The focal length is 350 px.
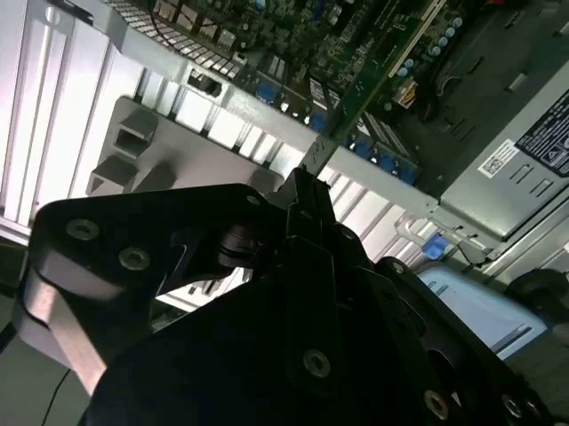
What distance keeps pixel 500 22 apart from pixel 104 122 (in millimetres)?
399

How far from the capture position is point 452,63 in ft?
1.034

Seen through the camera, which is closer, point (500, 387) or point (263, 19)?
point (500, 387)

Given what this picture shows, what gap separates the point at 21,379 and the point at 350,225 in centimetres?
180.6

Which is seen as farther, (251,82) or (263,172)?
(263,172)

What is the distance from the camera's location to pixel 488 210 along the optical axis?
248 mm

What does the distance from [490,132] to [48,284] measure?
0.252m

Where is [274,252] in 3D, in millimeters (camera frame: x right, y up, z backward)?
(-3, -14, -115)

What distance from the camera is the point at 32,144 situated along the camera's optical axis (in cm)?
41.7

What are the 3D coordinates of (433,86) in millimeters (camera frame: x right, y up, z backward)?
(137, 113, -318)

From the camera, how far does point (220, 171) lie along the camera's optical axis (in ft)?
1.376

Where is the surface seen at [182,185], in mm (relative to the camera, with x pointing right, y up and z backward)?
(-123, 30, -432)

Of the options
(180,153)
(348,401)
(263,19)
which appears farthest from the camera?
(180,153)

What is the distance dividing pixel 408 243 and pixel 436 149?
220mm

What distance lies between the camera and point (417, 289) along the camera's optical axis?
115mm

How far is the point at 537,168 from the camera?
9.08 inches

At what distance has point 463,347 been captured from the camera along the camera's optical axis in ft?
0.318

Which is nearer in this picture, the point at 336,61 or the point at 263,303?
the point at 263,303

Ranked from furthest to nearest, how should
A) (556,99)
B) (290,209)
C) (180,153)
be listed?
1. (180,153)
2. (556,99)
3. (290,209)

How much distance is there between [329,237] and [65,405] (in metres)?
2.002

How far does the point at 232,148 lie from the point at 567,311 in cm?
48.2

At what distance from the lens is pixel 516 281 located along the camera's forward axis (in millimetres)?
494

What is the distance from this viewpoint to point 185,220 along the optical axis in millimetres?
93
